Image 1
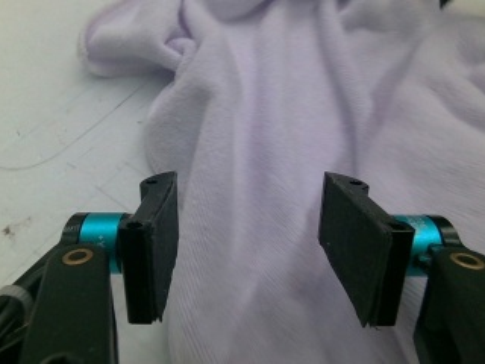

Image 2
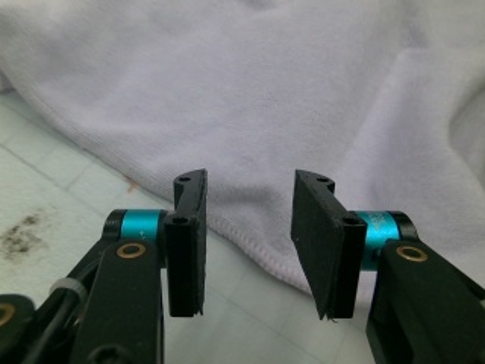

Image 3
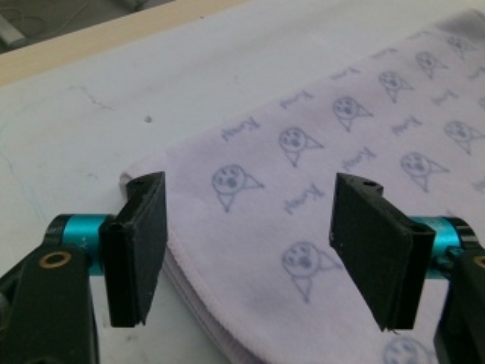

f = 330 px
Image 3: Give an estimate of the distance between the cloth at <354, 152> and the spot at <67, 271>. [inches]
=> Approx. 8.0 inches.
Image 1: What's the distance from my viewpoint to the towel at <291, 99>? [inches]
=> Approx. 7.7 inches.
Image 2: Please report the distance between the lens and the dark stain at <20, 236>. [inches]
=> Approx. 5.6 inches.
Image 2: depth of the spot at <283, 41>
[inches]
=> Approx. 8.5 inches.
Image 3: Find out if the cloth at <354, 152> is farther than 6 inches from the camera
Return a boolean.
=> True
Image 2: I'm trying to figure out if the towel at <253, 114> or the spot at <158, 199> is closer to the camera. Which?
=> The spot at <158, 199>.
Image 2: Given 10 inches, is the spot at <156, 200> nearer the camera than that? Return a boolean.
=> True
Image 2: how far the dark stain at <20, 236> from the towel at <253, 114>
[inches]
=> Approx. 5.2 inches.
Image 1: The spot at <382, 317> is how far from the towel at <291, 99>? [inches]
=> Approx. 5.6 inches.
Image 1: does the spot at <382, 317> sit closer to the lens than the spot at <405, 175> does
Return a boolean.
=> True
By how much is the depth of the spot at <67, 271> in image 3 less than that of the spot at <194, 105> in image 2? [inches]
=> 5.0 inches.
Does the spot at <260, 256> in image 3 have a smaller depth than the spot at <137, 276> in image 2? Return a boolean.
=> False
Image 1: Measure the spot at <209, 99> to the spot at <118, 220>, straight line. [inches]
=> Approx. 4.3 inches.
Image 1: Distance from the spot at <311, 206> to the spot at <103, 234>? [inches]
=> Approx. 4.0 inches.
